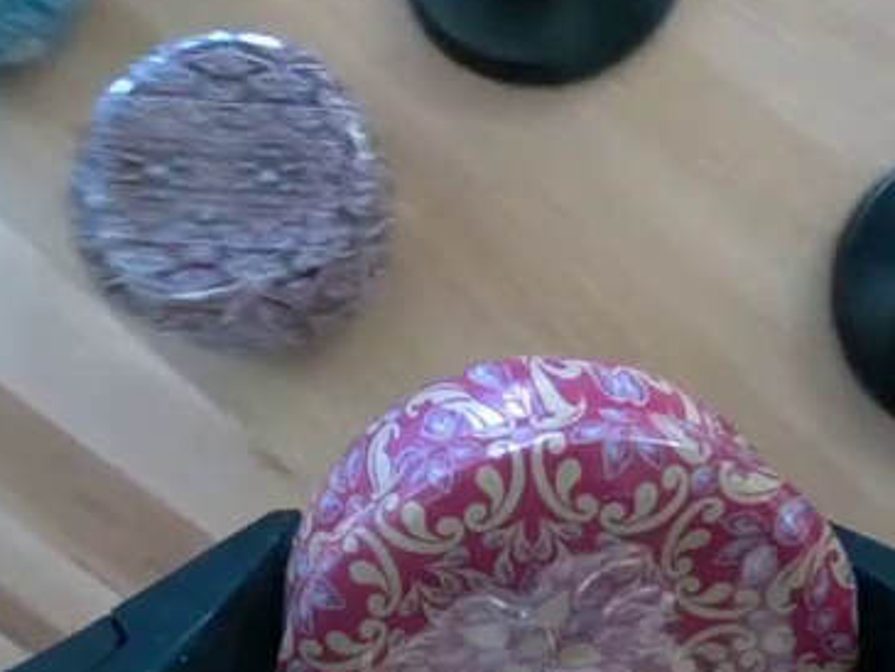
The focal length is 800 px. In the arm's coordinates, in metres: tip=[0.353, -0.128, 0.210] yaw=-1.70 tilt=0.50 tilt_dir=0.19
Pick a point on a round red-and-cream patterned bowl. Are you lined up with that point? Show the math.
Round red-and-cream patterned bowl: at (567, 587)
Going straight down, the gripper lands at: (555, 541)
Error right in the picture ≈ 0.003 m
Error up in the picture ≈ -0.004 m
Picture right, in the arm's axes = (cos(yaw), sin(yaw)) = (cos(-1.70), sin(-1.70)) = (-0.129, -0.992)
Picture up, in the arm's axes = (-sin(yaw), cos(yaw)) = (0.992, -0.129)
Move = error right × picture right + error up × picture up = 0.003 × (-0.129, -0.992) + (-0.004) × (0.992, -0.129) = (-0.004, -0.002) m
Goal = tip + move = (0.353, -0.128) + (-0.004, -0.002) = (0.349, -0.130) m
Distance to move = √((-0.004)² + (-0.002)²) = 0.004 m
Lined up (within 0.02 m)? 0.004 < 0.02, so yes
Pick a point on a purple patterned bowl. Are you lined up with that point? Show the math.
Purple patterned bowl: at (231, 185)
Going straight down, the gripper lands at: (555, 541)
Error right in the picture ≈ -0.063 m
Error up in the picture ≈ 0.063 m
Picture right, in the arm's axes = (cos(yaw), sin(yaw)) = (cos(-1.70), sin(-1.70)) = (-0.129, -0.992)
Picture up, in the arm's axes = (-sin(yaw), cos(yaw)) = (0.992, -0.129)
Move = error right × picture right + error up × picture up = -0.063 × (-0.129, -0.992) + 0.063 × (0.992, -0.129) = (0.071, 0.054) m
Goal = tip + move = (0.353, -0.128) + (0.071, 0.054) = (0.424, -0.074) m
Distance to move = √(0.071² + 0.054²) = 0.089 m
Lined up (within 0.02 m)? 0.089 ≥ 0.02, so no
